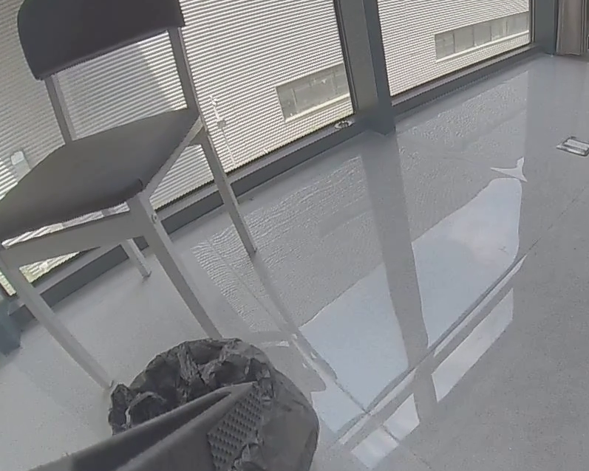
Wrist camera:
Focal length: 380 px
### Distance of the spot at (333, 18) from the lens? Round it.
1.3 m.

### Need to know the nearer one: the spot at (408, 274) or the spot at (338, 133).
The spot at (408, 274).

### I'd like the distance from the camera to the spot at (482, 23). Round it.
1.7 m.

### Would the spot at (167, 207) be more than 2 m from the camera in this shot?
Nope.

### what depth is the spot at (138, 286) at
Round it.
1.1 m.

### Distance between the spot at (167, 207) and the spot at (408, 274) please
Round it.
0.8 m.

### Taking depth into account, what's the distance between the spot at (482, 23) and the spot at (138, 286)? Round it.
2.0 m.

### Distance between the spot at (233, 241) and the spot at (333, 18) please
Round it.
0.9 m.

